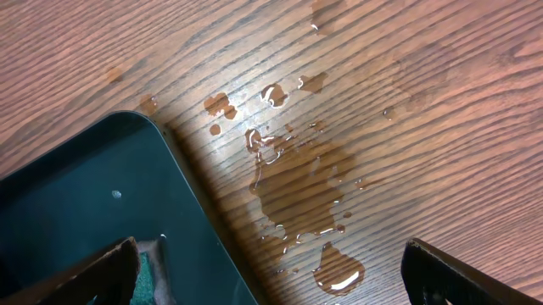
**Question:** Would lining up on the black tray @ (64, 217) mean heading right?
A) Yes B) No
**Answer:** B

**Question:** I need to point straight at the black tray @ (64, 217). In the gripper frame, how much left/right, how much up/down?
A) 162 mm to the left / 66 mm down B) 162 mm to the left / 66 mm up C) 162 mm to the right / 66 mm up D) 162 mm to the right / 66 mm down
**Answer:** A

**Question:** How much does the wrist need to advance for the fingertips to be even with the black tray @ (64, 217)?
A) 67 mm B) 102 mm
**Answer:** B

